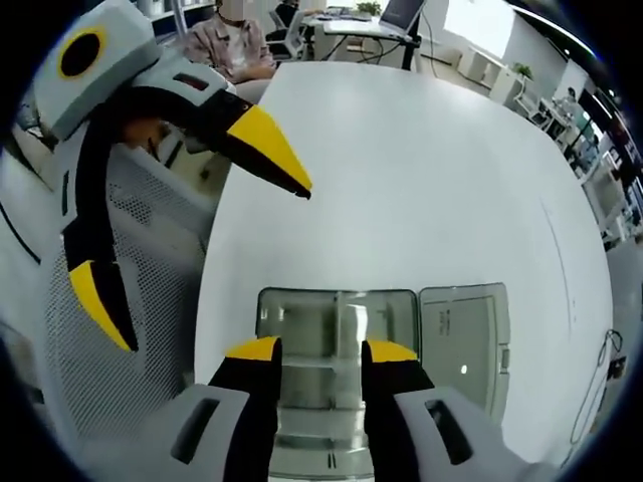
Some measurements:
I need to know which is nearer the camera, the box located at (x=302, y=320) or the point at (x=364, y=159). box located at (x=302, y=320)
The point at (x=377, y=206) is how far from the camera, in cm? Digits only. 22.7
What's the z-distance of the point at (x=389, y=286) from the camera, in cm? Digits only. 19.1
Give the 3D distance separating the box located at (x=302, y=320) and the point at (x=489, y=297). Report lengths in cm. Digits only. 18.2
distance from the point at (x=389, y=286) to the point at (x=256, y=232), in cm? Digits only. 14.4
